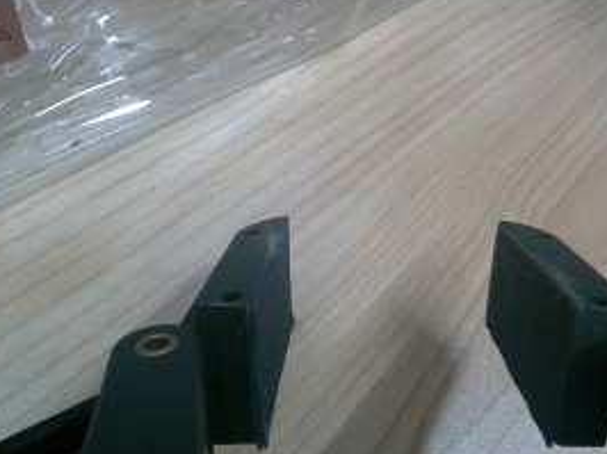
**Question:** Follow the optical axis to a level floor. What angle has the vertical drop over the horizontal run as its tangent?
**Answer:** approx. 56°

